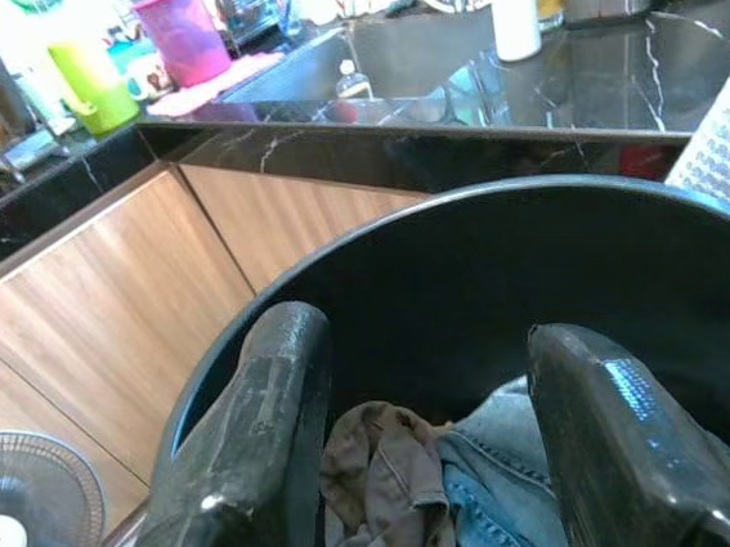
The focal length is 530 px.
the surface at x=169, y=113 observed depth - 1.026 m.
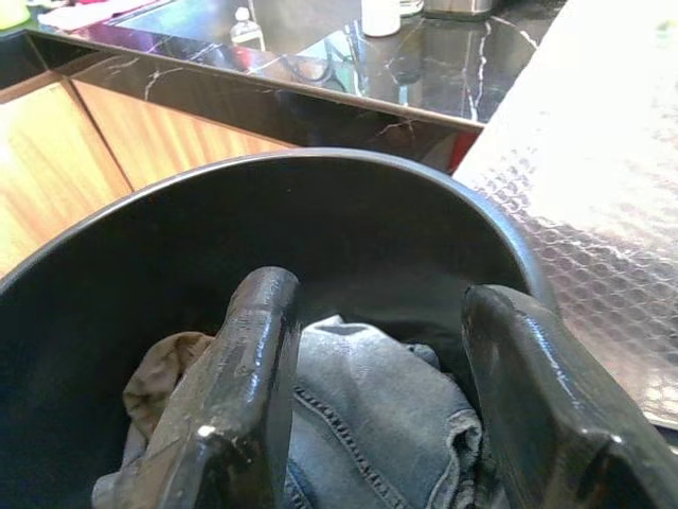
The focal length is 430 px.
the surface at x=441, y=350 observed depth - 0.315 m.
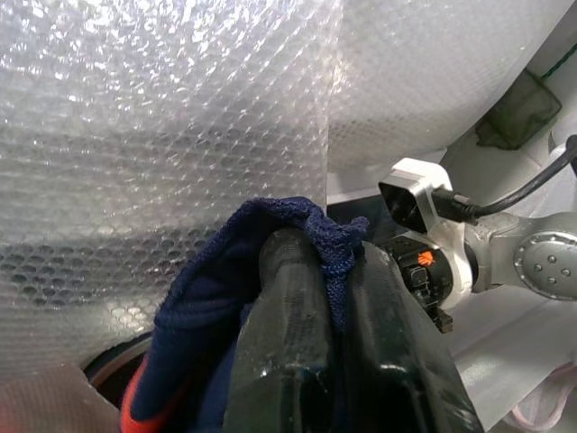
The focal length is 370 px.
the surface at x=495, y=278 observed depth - 0.267 m.
